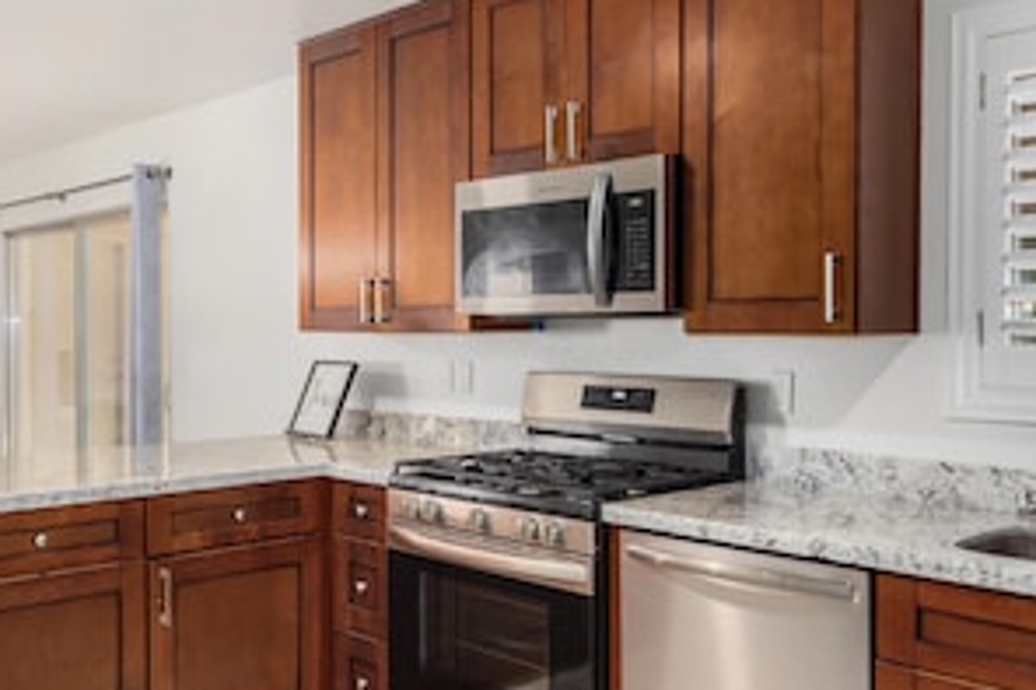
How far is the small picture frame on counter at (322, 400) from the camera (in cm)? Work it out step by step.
Opposite edges: (337, 359), (308, 440)
Physical span ≈ 32.9 cm
Apparent span = √((337 - 308)² + (440 - 359)²) = 86 px
Focal length ≈ 1100 px
Distance from the camera = focal length × physical span / apparent span = 1100 × 32.9 / 86 = 420.8 cm
